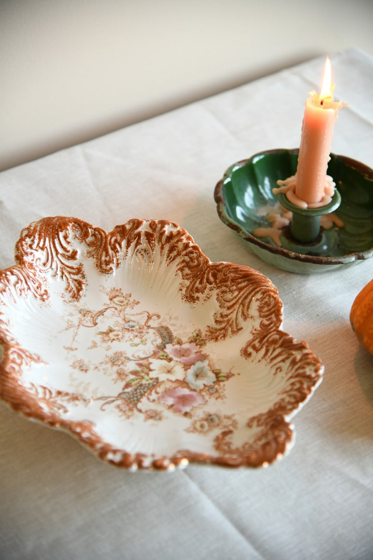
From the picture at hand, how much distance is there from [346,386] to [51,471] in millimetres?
287

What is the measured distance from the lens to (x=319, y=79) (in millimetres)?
949

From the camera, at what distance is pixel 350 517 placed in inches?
17.4

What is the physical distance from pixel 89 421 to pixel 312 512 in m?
0.20

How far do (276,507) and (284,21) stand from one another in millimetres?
839

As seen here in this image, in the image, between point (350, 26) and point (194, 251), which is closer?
point (194, 251)

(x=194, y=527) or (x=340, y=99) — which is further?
(x=340, y=99)

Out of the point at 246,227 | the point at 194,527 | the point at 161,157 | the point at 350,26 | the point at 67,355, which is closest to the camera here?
the point at 194,527

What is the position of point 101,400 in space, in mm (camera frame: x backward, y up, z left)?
(-480, -106, 75)

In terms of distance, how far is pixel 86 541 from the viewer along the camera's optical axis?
43 cm

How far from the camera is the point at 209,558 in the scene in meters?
0.42

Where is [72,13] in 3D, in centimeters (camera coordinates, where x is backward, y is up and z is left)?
(-75, 37, 16)

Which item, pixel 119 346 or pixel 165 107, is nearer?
pixel 119 346

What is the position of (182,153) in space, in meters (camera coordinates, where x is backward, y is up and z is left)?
(-0.82, 0.19, 0.01)

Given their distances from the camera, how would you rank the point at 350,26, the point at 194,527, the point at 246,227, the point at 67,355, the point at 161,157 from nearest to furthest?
the point at 194,527 < the point at 67,355 < the point at 246,227 < the point at 161,157 < the point at 350,26

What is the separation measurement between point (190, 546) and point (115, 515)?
6 centimetres

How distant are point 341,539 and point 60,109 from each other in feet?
2.28

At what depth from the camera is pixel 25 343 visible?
19.9 inches

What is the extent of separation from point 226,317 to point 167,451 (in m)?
0.16

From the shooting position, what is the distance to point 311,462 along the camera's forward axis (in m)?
0.48

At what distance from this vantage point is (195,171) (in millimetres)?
789

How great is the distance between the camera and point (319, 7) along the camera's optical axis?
3.25 feet

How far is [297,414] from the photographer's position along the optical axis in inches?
20.1
